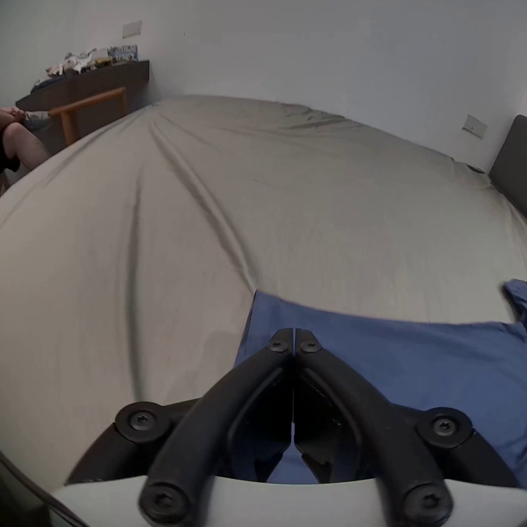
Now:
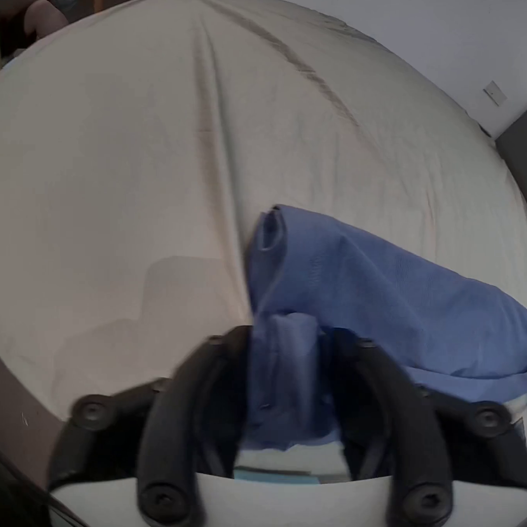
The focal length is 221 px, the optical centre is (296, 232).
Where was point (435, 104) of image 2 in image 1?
[417, 184]
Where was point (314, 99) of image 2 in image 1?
[243, 324]
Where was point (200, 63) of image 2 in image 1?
[119, 296]
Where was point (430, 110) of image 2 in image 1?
[412, 204]
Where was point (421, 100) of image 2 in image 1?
[400, 193]
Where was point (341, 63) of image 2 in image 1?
[292, 200]
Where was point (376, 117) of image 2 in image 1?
[331, 304]
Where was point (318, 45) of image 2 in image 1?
[266, 176]
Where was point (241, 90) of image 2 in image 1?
[158, 345]
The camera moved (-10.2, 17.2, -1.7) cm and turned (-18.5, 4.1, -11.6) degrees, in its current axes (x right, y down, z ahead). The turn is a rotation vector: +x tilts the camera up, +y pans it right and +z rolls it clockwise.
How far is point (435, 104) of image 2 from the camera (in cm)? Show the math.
Same point in image 1: (417, 184)
Lens distortion: too large to triangulate
Estimated depth ≈ 56.1 cm
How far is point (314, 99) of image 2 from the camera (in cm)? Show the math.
Same point in image 1: (243, 324)
Lens distortion: too large to triangulate
Estimated depth ≈ 23.8 cm
